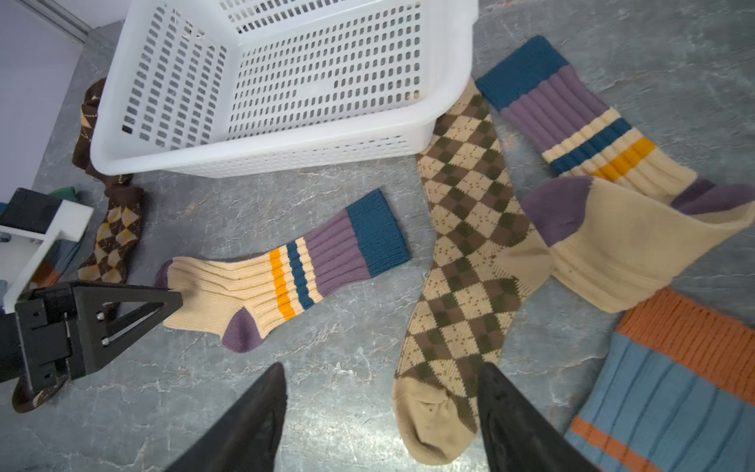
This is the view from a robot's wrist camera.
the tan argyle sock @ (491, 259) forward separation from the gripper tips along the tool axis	12.2 centimetres
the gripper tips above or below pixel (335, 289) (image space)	below
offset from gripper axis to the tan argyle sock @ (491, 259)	9.0 centimetres right; 2.9 centimetres down
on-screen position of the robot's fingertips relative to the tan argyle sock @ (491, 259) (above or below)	below
